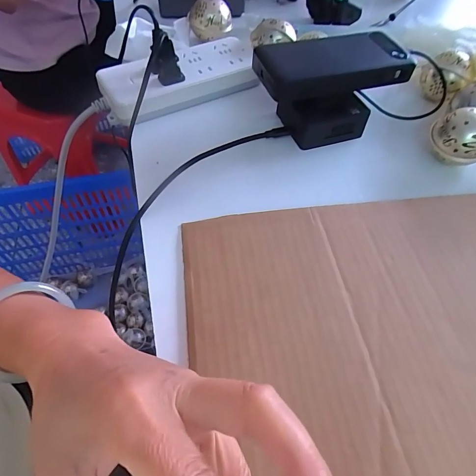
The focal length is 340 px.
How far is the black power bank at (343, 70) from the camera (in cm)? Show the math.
Endpoints: (258, 77), (411, 58)
Physical size ≈ 15.9 cm
Size in the image = √((411 - 258)² + (77 - 58)²) = 154 px
Depth = focal length × physical size / size in the image = 340 × 15.9 / 154 = 35.1 cm
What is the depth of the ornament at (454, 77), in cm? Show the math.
Endpoints: (420, 89), (475, 60)
Physical size ≈ 7.3 cm
Size in the image = √((475 - 420)² + (89 - 60)²) = 62 px
Depth = focal length × physical size / size in the image = 340 × 7.3 / 62 = 40.0 cm
